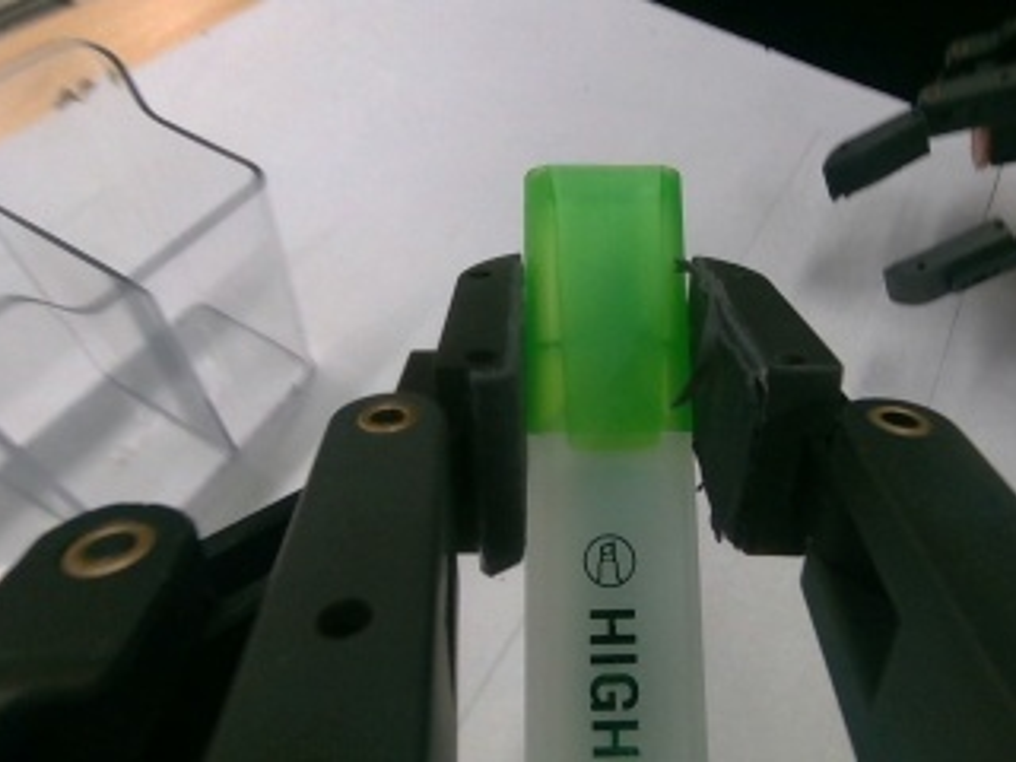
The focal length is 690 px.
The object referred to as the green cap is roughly 3.8 cm long.
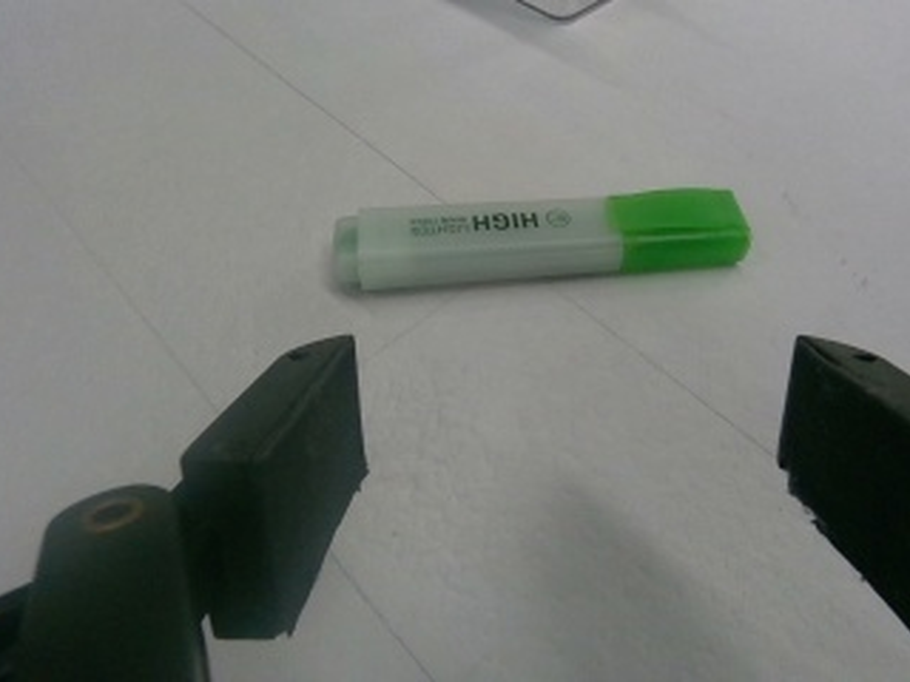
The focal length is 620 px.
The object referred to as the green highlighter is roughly 11.9 cm long.
